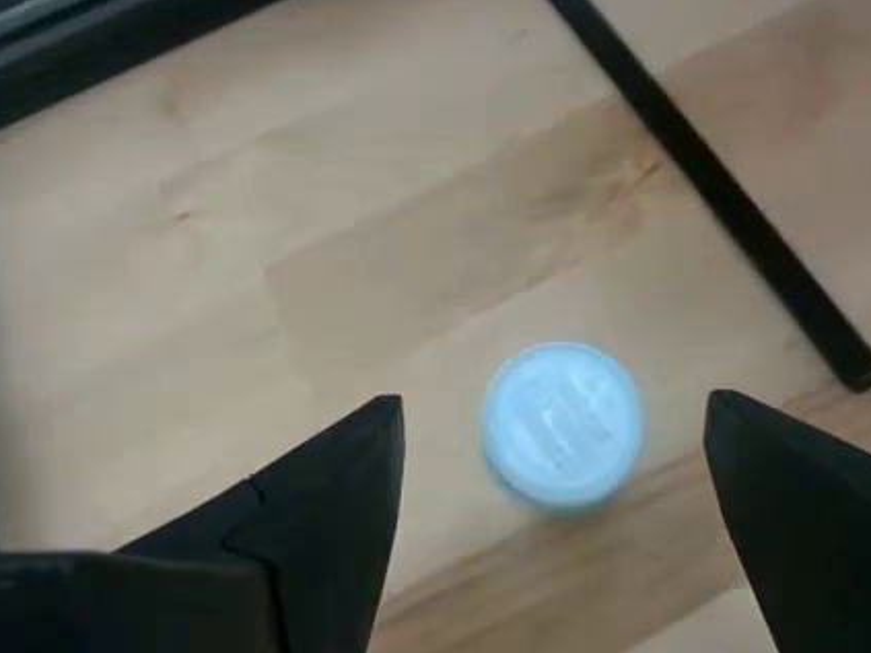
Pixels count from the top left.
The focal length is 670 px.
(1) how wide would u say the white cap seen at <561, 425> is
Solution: My estimate is 2.6 centimeters.
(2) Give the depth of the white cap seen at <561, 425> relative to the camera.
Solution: Its depth is about 10.6 centimeters.
